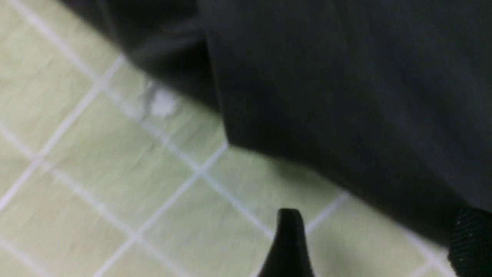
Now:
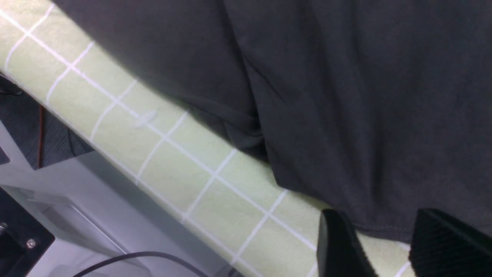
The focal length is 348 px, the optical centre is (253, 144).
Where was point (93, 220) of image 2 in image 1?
out of view
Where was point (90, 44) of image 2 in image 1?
out of view
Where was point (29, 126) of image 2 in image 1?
out of view
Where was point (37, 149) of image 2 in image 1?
out of view
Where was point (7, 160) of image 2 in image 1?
out of view
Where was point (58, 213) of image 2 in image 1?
out of view
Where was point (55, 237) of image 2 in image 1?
out of view
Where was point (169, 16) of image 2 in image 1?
out of view
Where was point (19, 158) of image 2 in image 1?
out of view
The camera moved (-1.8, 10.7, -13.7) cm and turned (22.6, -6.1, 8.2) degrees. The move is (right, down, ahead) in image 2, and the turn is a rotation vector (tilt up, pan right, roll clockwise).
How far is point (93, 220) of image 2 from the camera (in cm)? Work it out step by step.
Same point in image 1: out of view, so can't triangulate
Depth ≈ 48.8 cm
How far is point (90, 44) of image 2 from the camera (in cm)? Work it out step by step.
Same point in image 1: out of view, so can't triangulate
Depth ≈ 28.6 cm
